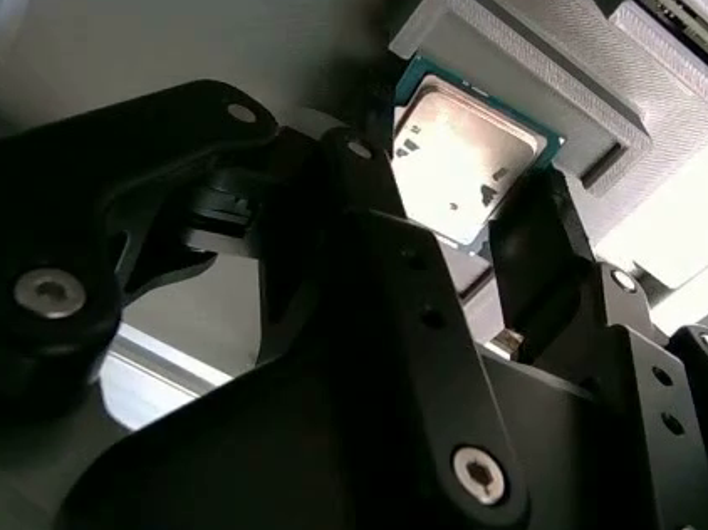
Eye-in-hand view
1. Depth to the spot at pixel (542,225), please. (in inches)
5.5 in from the camera.
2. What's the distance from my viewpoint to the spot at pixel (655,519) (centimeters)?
7.0 cm or so.
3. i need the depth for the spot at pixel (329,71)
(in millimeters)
Around 146 mm.
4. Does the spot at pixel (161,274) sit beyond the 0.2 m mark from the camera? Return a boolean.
false
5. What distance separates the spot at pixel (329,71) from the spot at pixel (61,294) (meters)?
My estimate is 0.092 m.
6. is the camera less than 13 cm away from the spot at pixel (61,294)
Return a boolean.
true
